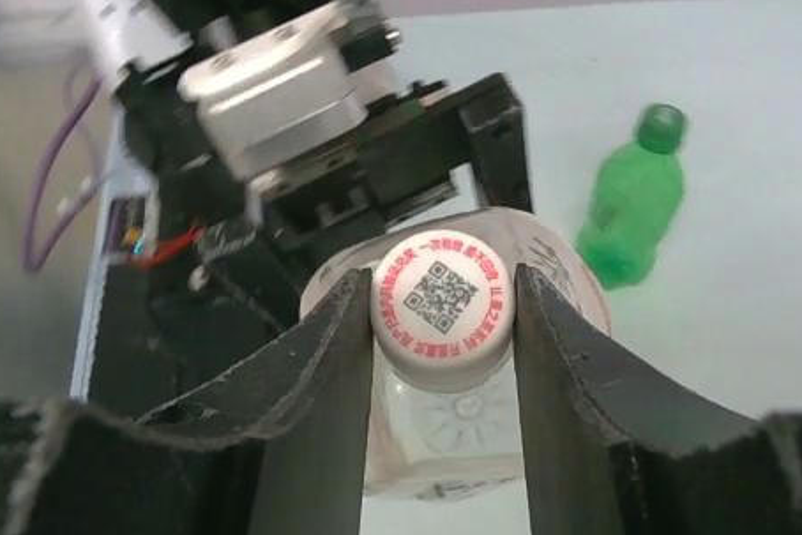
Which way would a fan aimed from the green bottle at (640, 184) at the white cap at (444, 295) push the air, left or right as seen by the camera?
Left.
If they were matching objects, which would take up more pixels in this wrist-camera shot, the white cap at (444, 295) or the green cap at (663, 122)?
The white cap.
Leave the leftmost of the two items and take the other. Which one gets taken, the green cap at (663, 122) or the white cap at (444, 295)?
The green cap.
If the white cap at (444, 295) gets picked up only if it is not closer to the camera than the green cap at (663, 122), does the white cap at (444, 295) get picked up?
No.
